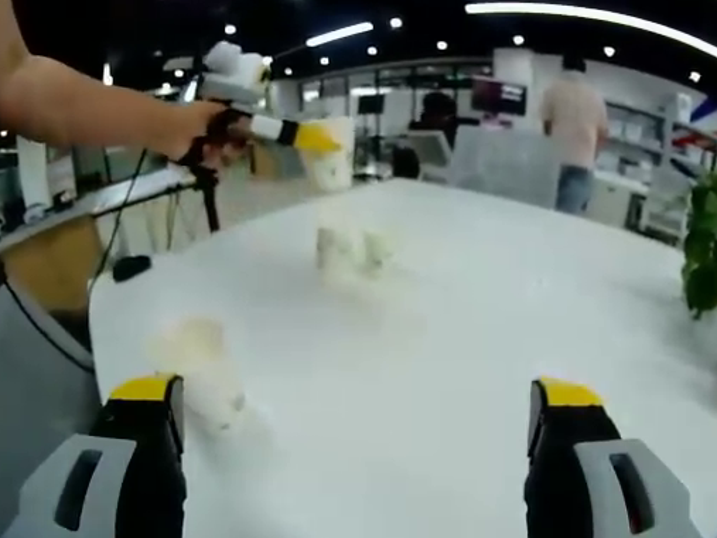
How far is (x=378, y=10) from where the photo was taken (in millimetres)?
3121

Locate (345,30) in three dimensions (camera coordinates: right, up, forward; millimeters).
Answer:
(-170, 3551, 3444)

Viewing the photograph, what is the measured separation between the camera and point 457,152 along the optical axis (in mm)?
1102

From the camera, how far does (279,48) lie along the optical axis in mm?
4379

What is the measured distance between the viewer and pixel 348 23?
3550 millimetres

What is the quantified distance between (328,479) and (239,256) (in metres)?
0.474

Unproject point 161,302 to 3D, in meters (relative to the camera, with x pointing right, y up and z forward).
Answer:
(-0.327, -0.061, 0.422)

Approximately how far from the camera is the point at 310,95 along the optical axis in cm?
529.2

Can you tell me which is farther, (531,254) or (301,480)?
(531,254)

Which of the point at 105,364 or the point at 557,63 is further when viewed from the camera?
the point at 557,63

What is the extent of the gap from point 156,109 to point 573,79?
2.373 meters

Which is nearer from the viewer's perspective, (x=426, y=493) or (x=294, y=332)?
(x=426, y=493)

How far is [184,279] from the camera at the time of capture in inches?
19.32

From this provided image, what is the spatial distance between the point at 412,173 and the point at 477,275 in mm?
4215

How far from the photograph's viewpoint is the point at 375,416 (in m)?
0.262

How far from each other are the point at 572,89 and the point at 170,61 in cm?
601.7

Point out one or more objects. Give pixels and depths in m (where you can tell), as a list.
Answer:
- cup (204, 380): 0.196 m
- cups (350, 249)

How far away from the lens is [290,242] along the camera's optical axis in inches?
25.22
